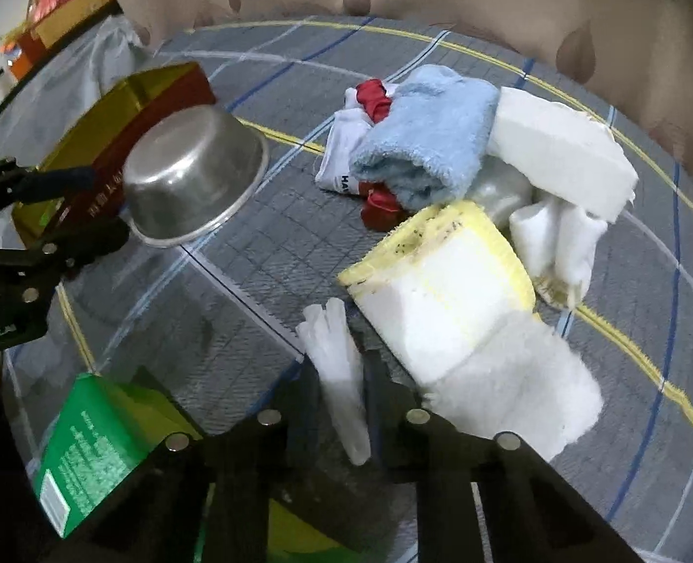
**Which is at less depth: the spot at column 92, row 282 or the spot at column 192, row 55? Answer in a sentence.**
From the camera's viewpoint, the closer of the spot at column 92, row 282 and the spot at column 192, row 55 is the spot at column 92, row 282.

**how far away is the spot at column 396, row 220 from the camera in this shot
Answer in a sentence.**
The scene depth at the spot at column 396, row 220 is 156 millimeters.

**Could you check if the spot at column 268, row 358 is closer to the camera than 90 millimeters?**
No.

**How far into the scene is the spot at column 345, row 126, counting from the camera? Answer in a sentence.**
The spot at column 345, row 126 is at a depth of 180 millimeters.

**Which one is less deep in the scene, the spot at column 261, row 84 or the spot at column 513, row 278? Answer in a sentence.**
The spot at column 261, row 84 and the spot at column 513, row 278 differ in depth, and the closer of them is the spot at column 513, row 278.

